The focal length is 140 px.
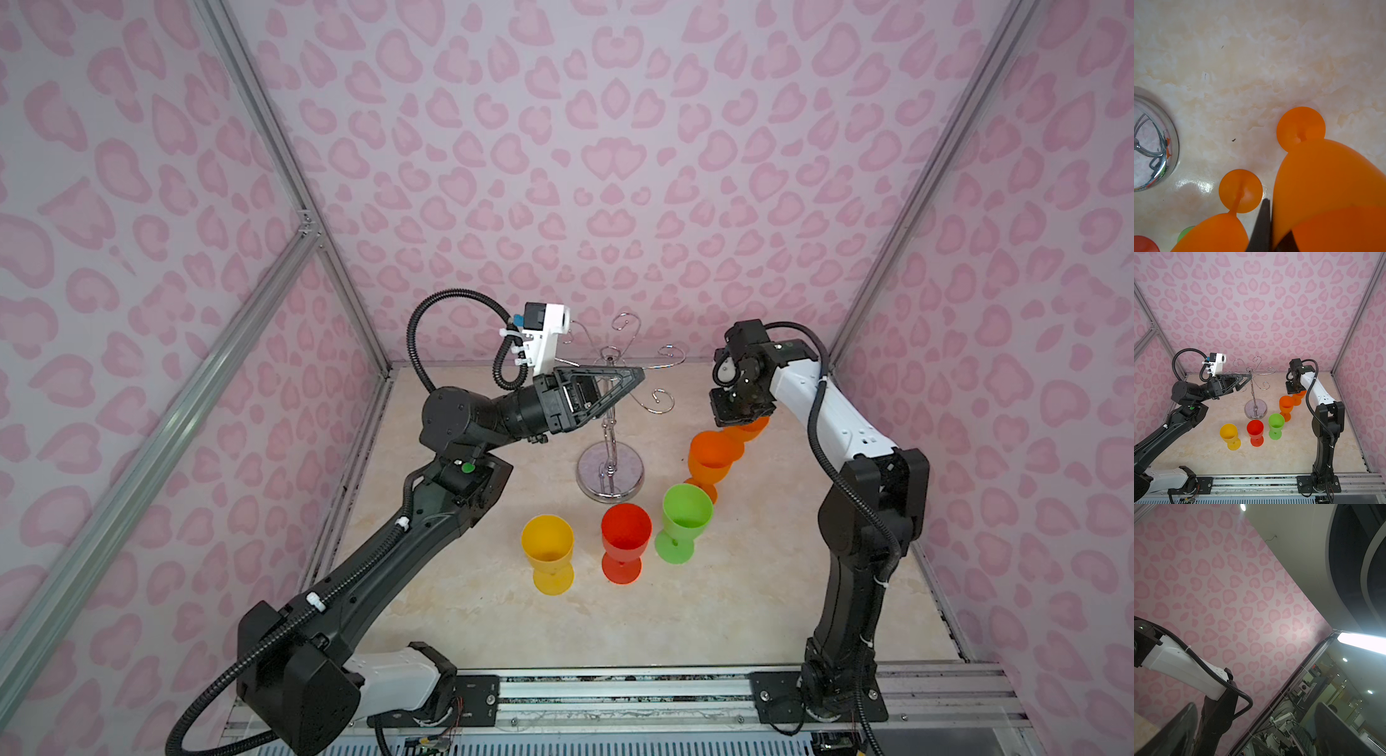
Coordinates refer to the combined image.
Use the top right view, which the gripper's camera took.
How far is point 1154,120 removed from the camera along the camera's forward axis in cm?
22.1

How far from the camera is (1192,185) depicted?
0.251 m

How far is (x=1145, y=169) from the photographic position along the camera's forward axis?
23.3cm

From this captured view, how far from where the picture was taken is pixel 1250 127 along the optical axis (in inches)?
8.99

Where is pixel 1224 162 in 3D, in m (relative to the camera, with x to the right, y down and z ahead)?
(-0.059, 0.057, 0.240)

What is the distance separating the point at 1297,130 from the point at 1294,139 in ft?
0.051

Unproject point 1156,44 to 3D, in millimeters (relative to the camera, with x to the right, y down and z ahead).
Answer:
(-152, -114, 224)

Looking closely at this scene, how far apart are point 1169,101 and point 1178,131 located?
47 mm

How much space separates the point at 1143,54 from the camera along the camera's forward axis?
22.7 centimetres

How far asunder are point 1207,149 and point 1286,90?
0.512 feet

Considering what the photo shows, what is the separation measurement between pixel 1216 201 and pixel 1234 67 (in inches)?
8.38

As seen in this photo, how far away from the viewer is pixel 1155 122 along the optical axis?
22.2 cm

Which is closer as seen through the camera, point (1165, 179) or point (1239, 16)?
point (1239, 16)

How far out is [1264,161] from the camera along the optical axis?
9.22 inches

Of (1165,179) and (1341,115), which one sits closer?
(1341,115)

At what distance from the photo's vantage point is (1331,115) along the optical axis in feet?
0.705

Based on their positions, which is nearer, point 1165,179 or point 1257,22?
point 1257,22
